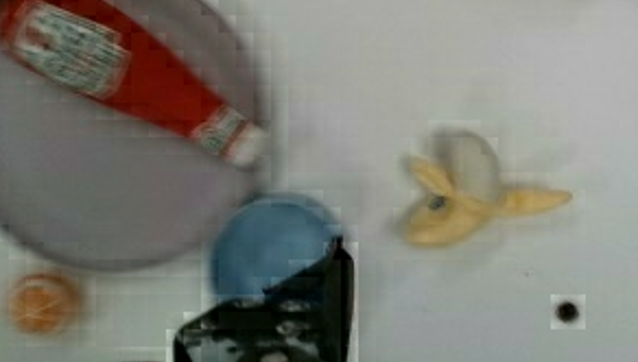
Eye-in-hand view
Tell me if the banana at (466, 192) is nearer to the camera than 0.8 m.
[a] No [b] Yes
[b]

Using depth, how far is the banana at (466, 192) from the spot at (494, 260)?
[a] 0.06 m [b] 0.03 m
[a]

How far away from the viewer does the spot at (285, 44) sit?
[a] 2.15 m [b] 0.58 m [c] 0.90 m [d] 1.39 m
[b]

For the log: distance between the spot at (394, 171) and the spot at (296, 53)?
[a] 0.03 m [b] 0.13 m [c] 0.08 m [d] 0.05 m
[b]

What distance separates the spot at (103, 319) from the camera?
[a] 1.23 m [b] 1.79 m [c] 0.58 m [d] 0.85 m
[c]

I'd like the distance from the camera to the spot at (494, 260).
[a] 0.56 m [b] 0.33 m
[a]

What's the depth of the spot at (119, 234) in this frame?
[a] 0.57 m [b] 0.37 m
[a]

